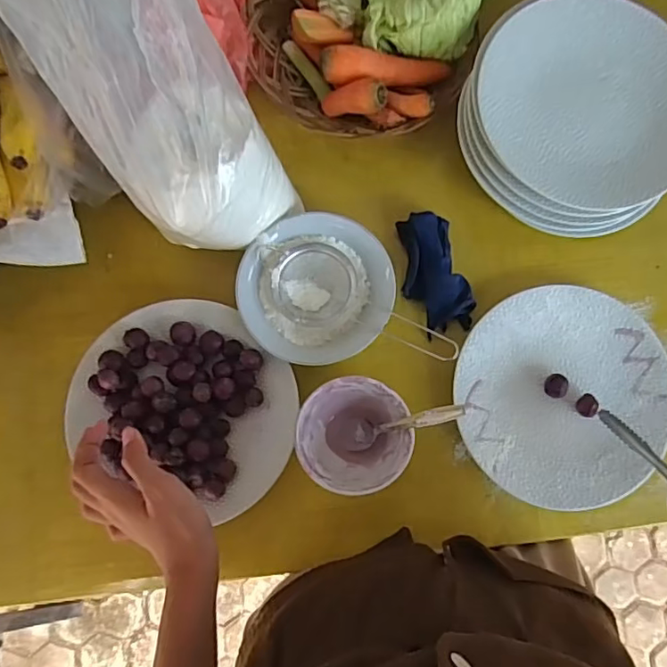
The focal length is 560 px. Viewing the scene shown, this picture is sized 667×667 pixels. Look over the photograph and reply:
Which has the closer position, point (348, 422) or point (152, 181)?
point (152, 181)

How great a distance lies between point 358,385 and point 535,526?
0.705 ft

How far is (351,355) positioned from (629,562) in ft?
3.538

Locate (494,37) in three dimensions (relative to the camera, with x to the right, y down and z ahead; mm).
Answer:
(144, -260, 500)

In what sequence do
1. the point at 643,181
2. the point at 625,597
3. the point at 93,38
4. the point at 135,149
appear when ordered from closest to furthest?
the point at 93,38
the point at 135,149
the point at 643,181
the point at 625,597

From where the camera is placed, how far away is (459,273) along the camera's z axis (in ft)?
1.774

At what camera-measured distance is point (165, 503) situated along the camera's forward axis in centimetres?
40.5

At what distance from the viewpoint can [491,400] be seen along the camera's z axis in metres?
0.509

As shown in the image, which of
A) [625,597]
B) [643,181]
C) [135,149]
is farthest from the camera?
[625,597]

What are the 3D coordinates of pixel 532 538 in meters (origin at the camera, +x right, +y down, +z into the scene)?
(0.186, 0.191, 0.499)

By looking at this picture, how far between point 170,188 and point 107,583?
357 millimetres

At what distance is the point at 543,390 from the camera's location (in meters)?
0.512

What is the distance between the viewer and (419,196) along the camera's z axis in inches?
22.48

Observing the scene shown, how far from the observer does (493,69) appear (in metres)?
0.496

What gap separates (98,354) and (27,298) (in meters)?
0.106

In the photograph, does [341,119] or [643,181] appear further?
[341,119]

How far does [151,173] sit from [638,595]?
4.371ft

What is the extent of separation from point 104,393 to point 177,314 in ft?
0.310

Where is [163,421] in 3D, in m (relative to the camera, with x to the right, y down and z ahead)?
(-0.146, 0.078, 0.507)

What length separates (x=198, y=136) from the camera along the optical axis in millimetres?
431

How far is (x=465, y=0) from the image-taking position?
1.685ft

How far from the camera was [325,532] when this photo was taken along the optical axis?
50.6 centimetres
